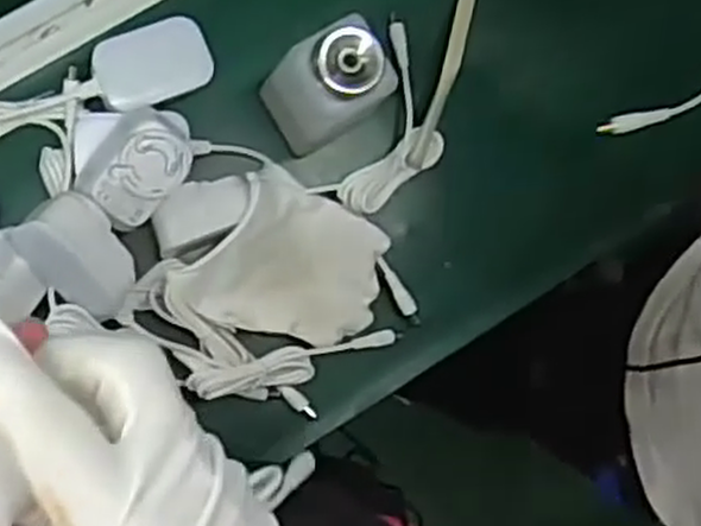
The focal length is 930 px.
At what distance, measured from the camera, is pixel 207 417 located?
571 millimetres

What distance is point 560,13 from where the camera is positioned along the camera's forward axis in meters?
0.657

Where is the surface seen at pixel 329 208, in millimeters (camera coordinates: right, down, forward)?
(-14, -34, 588)

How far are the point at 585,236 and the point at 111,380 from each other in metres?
0.444

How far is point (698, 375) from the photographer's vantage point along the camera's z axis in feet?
1.974

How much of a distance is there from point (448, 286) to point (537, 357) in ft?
0.550

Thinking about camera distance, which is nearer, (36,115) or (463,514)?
(36,115)

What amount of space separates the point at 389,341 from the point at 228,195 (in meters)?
0.144

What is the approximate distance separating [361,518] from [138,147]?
0.772 ft

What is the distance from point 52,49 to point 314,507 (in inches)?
13.26

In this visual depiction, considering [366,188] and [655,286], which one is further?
[655,286]

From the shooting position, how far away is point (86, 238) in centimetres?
49.6

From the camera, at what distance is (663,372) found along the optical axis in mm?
615

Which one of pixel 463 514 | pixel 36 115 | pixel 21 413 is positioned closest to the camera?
pixel 21 413

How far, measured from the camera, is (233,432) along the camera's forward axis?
580 millimetres

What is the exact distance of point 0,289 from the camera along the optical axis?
0.514 metres

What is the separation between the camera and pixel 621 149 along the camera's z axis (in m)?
0.611

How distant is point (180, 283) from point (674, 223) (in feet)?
1.094

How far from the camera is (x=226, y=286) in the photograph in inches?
22.34

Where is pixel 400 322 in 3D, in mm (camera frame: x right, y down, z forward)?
(32, 38, 607)

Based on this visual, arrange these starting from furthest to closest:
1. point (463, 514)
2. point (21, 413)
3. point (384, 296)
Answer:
1. point (463, 514)
2. point (384, 296)
3. point (21, 413)

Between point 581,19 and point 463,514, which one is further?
point 463,514

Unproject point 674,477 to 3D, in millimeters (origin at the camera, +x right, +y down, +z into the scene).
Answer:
(202, 136, 610)
